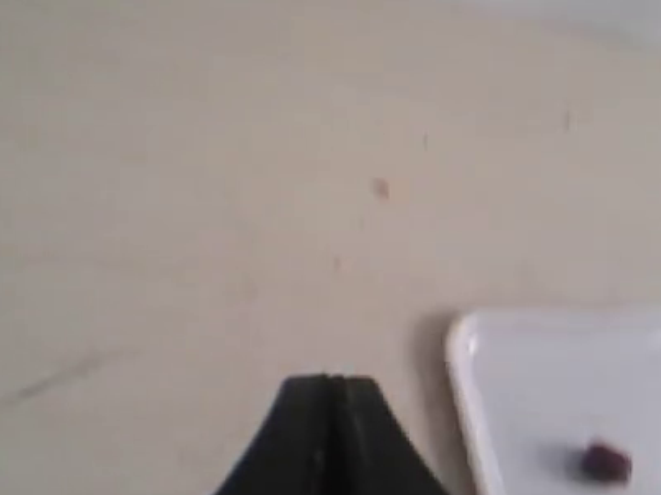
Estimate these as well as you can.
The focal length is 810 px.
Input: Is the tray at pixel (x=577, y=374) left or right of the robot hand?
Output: right
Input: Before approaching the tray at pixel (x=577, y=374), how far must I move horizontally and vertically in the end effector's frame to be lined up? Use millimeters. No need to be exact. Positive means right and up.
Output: (137, -166)
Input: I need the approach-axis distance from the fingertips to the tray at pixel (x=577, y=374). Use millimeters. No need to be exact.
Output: 291
